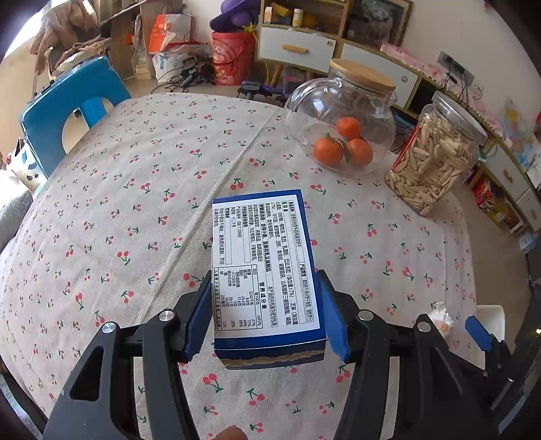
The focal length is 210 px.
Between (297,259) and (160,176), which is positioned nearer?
(297,259)

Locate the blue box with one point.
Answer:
(266, 267)

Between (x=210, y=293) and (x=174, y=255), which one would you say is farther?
(x=174, y=255)

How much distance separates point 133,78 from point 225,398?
214.5 centimetres

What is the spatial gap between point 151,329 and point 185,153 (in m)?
0.233

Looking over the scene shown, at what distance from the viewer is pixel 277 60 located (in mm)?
799

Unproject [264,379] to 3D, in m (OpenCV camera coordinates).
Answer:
(-0.002, 0.126, 0.135)

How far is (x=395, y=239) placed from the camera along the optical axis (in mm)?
210

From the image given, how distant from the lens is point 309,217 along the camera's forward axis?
8.50 inches

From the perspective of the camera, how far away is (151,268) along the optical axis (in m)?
0.169

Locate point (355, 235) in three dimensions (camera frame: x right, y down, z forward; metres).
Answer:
(0.095, 0.013, 0.209)

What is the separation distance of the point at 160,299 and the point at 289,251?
125 millimetres

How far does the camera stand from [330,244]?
0.202 m

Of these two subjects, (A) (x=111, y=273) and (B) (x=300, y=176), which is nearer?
(A) (x=111, y=273)

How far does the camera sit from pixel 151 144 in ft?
0.833

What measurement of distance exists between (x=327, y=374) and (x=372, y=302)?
8.1cm

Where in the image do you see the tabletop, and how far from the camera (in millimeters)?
(134, 210), 198 millimeters

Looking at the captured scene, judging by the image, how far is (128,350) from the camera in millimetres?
57

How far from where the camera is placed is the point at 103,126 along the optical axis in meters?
0.290
